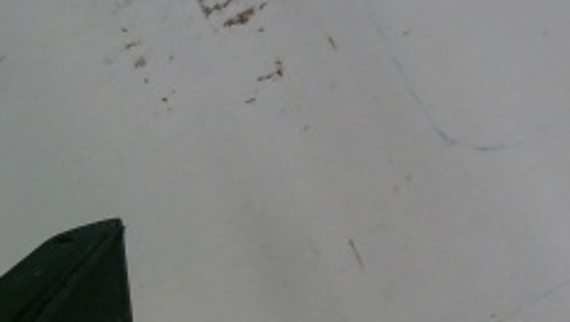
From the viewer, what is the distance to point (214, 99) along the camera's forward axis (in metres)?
0.266

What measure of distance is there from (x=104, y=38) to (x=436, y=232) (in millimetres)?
187

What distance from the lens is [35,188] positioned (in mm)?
252

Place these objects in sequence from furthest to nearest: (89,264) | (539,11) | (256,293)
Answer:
1. (539,11)
2. (256,293)
3. (89,264)

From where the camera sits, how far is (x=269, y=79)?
0.269 metres

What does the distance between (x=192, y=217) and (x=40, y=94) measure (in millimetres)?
95

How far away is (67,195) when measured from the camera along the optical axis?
251mm

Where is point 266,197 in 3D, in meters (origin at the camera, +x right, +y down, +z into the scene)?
(-0.008, 0.018, 0.253)

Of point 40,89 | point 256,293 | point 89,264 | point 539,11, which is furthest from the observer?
point 539,11

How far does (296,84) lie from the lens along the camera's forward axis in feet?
0.883

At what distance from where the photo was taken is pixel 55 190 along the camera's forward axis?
0.252m

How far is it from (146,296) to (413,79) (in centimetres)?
16.7

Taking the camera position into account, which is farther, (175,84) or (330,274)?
(175,84)

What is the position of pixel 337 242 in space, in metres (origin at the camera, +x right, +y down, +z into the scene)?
(0.025, 0.038, 0.249)

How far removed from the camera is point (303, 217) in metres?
0.251

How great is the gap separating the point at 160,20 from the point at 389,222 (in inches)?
5.93

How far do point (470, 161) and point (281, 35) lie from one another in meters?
0.113

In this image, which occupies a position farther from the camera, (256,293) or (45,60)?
(45,60)

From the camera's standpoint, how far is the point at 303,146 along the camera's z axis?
0.261 metres

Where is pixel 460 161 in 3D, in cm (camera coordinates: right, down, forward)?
(8.7, 0.0, 26.1)

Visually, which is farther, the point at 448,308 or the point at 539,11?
the point at 539,11

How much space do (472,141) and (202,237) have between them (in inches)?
5.52

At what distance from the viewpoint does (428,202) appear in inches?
10.04
